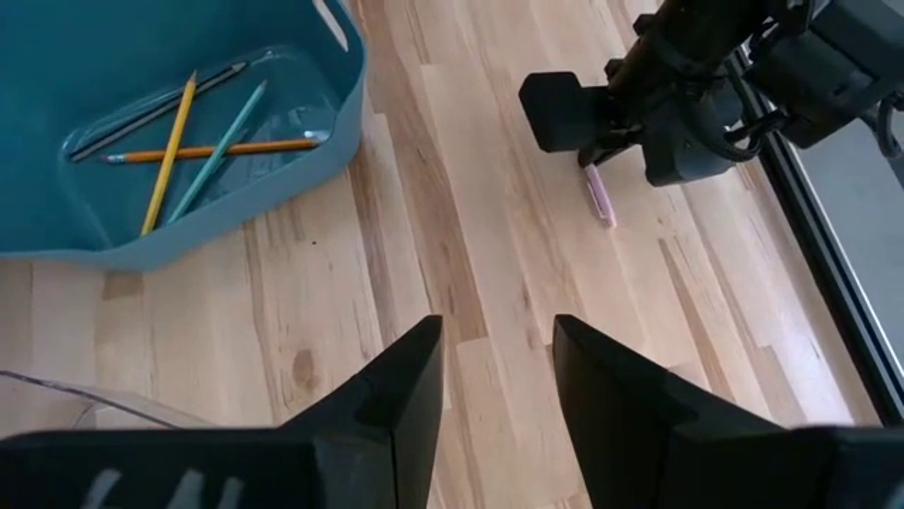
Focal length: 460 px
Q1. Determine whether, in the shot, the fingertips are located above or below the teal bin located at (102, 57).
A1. below

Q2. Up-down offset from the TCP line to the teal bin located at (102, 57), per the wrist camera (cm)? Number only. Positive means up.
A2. 7.6

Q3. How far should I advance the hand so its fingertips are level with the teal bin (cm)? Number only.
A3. 30.2

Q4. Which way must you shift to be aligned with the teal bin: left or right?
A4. left

